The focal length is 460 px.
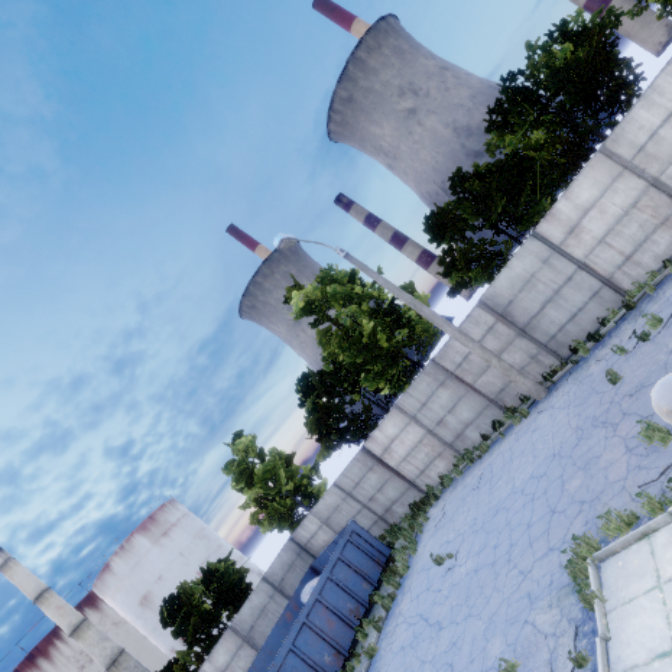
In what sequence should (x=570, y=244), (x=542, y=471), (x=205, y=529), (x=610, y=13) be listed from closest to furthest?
1. (x=542, y=471)
2. (x=570, y=244)
3. (x=610, y=13)
4. (x=205, y=529)

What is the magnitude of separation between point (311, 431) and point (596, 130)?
18397 millimetres

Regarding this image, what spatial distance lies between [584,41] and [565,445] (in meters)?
15.6

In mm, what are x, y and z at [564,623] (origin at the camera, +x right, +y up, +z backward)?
(3783, -4775, -7380)

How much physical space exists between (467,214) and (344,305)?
6626 mm

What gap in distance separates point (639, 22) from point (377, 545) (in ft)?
311

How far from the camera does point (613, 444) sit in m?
9.83

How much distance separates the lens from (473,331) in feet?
56.0

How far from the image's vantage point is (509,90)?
58.1ft

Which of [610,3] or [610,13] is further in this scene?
[610,3]

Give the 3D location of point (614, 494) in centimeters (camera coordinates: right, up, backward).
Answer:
(527, -302, -856)

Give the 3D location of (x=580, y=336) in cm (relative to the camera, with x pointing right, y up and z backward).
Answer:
(837, -5, -1582)

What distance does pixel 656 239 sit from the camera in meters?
14.0

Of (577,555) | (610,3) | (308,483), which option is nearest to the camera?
(577,555)

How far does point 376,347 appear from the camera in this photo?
65.7 feet

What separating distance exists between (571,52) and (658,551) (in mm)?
18134

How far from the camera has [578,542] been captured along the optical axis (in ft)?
28.0

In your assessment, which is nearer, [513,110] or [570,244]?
[570,244]

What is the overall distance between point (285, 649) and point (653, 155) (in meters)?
18.6

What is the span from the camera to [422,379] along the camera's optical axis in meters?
18.8

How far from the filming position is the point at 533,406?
16099mm

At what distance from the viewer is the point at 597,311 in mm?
15355
